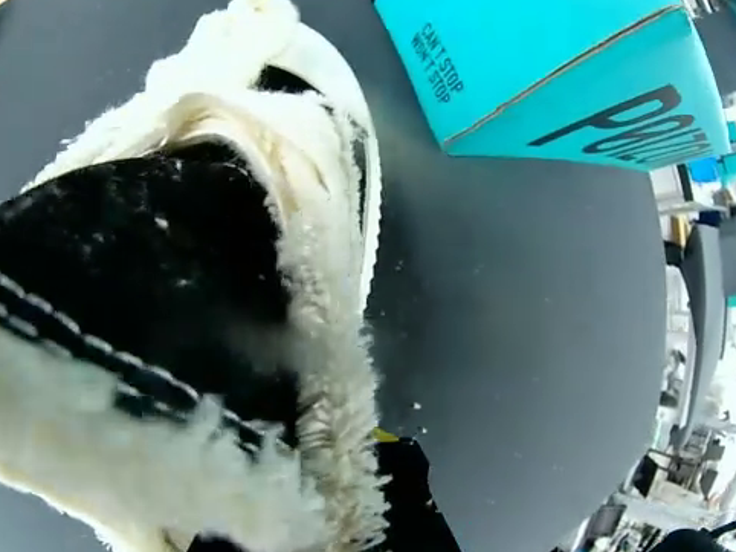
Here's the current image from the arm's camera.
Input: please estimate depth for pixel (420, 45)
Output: Close to 146 millimetres.
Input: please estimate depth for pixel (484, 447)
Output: Close to 176 millimetres.
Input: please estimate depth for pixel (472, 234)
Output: Close to 177 millimetres.
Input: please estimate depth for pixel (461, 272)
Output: Close to 172 millimetres.
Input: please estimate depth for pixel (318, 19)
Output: Close to 154 millimetres.
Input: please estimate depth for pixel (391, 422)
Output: Close to 153 millimetres.
